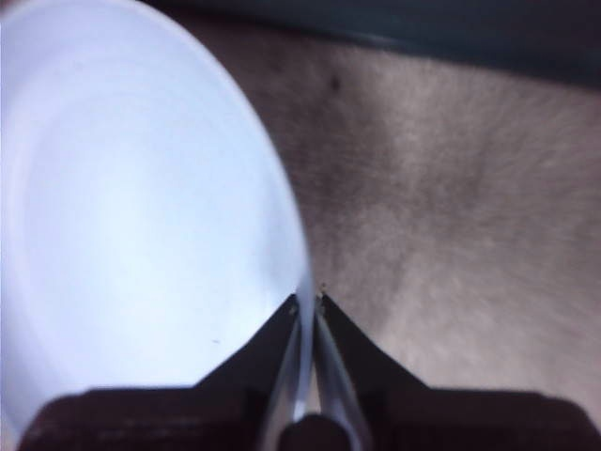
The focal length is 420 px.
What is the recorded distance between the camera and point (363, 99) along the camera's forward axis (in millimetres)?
152

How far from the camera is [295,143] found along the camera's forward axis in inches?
6.37

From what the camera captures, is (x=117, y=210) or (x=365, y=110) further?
(x=117, y=210)

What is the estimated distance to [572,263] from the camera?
14.2 centimetres

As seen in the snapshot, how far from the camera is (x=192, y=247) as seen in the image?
0.164 m

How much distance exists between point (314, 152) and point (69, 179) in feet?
0.347

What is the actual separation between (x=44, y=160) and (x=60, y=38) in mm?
53

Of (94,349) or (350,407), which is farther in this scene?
(94,349)

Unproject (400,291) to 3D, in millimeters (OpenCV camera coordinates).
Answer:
(35, 25, 159)

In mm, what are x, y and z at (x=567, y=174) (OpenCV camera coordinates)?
(85, -16, 139)

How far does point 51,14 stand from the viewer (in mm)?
149

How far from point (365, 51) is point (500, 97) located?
1.90 inches

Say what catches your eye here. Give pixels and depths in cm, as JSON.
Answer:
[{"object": "plate", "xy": [123, 216], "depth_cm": 17.6}]

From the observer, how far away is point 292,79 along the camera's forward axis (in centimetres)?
15.8

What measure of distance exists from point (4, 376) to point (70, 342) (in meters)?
0.032

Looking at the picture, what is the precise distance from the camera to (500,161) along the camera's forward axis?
0.143m

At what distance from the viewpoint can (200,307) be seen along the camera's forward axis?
166 mm

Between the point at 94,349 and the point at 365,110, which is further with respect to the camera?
the point at 94,349
